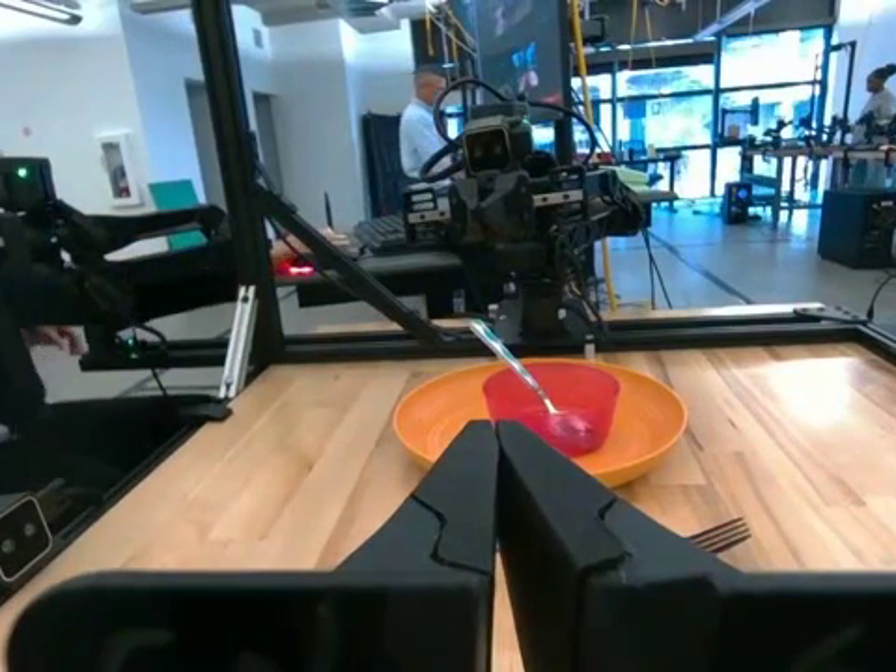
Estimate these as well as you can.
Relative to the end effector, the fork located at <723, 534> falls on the right.
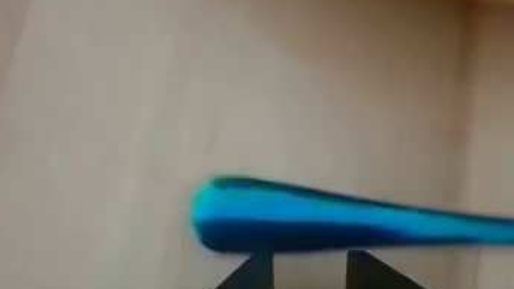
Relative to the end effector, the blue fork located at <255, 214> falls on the left.
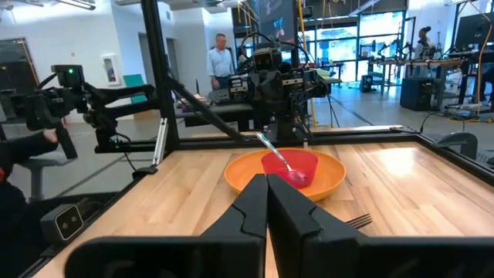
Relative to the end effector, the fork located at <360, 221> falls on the right.
